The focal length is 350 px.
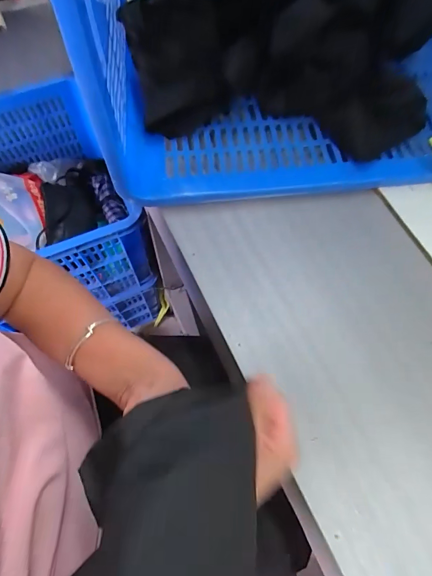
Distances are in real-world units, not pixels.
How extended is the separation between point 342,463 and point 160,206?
373 mm

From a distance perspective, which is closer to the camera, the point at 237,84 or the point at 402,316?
the point at 402,316

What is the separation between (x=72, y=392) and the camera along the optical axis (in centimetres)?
39.2

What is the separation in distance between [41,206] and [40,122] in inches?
7.48

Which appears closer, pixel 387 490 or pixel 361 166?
pixel 387 490

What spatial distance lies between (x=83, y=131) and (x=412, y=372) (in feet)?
2.761

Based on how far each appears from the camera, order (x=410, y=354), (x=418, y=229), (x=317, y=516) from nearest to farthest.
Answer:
1. (x=317, y=516)
2. (x=410, y=354)
3. (x=418, y=229)

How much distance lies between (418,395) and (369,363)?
58 millimetres

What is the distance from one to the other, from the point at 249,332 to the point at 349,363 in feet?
0.395

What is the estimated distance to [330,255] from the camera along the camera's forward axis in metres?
0.444

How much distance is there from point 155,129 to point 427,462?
1.690 ft

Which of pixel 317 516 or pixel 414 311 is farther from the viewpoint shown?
pixel 414 311

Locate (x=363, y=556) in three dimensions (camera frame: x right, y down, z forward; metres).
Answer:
(0.141, 0.259, 0.340)

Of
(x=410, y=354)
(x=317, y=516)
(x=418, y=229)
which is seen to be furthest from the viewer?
(x=418, y=229)

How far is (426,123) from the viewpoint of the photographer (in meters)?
0.500

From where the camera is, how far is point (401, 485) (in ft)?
1.200

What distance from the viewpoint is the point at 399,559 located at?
34.2 cm

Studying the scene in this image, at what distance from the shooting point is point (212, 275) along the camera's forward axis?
1.446 feet

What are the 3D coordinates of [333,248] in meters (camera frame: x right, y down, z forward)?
(0.148, -0.051, 0.446)

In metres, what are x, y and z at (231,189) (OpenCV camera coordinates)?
(0.019, -0.132, 0.461)

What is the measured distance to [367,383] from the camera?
402 mm

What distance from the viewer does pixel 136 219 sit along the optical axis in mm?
629

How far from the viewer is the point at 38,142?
2.719ft
